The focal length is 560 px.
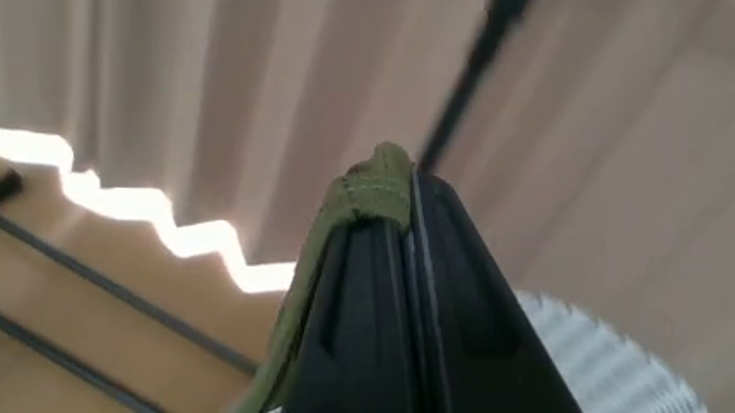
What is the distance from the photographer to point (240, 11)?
33.34 inches

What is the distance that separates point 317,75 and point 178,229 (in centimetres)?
46.6

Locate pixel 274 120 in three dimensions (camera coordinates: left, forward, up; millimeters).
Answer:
(158, 954, 147)

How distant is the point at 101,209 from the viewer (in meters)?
1.118

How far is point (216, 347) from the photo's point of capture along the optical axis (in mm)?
1001

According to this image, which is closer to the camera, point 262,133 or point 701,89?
point 701,89

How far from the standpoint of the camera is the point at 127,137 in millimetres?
1049

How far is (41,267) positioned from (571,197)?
93.4cm

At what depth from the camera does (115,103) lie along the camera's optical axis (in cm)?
100.9

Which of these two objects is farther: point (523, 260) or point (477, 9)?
point (523, 260)

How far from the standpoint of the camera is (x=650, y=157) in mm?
819

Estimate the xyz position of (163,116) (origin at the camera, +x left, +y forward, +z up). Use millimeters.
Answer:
(369, 1002, 162)

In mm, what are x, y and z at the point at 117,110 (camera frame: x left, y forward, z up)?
(461, 1019, 178)

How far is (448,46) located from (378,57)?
0.348ft

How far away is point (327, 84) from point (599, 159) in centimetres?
43.3

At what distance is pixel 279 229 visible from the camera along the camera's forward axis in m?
1.106

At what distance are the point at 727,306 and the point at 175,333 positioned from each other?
3.130 ft

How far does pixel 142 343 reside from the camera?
38.07 inches

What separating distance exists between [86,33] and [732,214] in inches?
42.35

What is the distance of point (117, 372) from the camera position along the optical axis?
0.917 meters

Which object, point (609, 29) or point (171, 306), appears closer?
point (609, 29)
